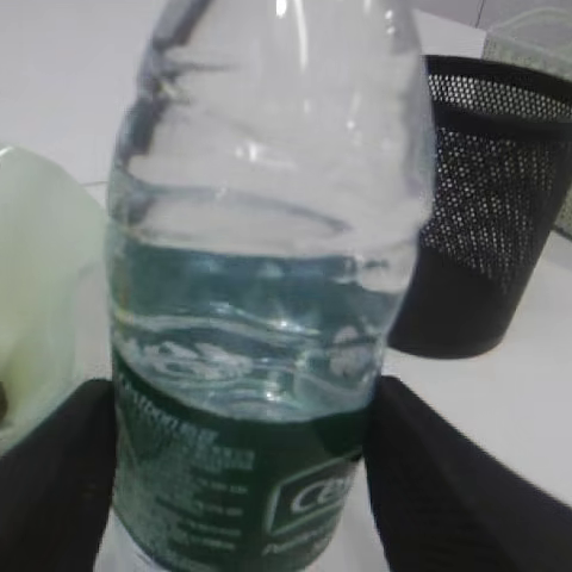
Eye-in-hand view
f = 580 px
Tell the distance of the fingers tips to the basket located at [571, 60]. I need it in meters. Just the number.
0.290
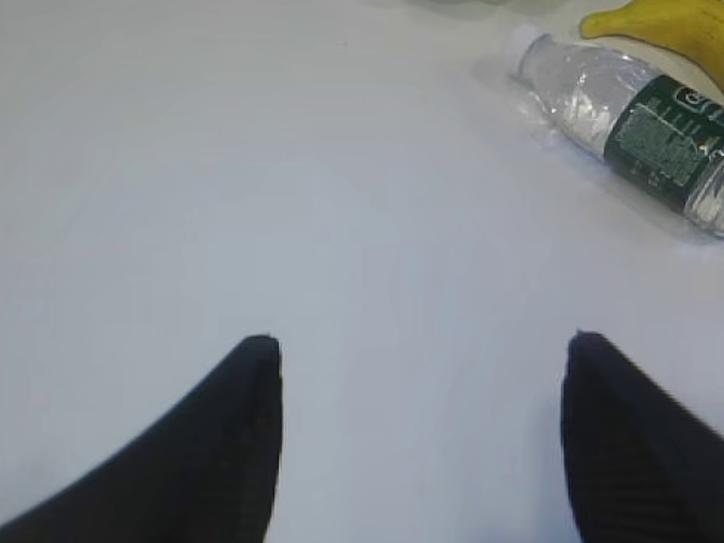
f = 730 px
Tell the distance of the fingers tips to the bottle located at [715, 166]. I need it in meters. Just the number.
0.304
